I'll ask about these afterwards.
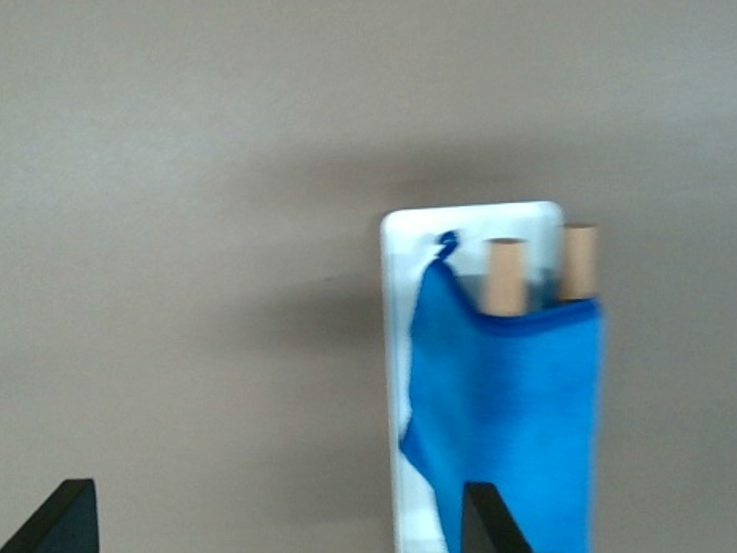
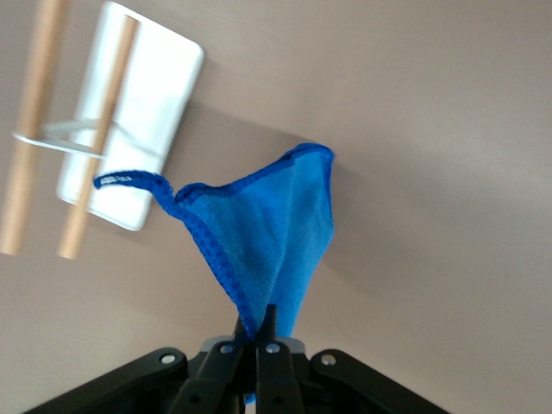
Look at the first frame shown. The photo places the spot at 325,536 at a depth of 16.5 inches.
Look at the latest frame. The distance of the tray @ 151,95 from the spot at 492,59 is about 14.5 inches.
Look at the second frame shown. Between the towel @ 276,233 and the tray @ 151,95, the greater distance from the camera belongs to the tray.
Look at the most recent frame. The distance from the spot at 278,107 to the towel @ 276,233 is 8.8 inches.
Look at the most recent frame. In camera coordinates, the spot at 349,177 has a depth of 15.6 inches.
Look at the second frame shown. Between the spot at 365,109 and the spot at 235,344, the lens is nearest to the spot at 235,344.
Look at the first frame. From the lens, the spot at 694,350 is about 16.5 inches away.
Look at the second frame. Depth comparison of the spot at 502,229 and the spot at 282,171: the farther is the spot at 502,229.
